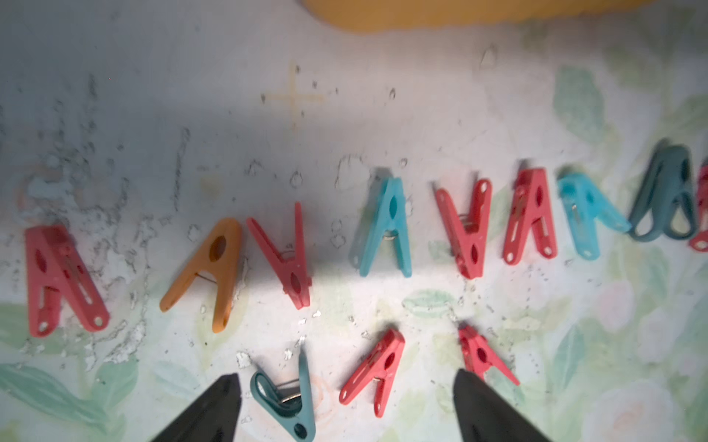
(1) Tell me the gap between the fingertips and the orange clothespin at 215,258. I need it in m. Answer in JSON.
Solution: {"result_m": 0.088}
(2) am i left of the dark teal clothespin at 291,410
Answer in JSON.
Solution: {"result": false}
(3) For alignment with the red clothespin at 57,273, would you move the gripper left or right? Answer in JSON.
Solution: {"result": "left"}
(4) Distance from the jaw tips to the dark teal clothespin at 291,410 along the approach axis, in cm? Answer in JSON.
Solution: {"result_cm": 3.1}
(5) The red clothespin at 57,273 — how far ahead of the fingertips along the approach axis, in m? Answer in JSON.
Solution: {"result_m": 0.040}
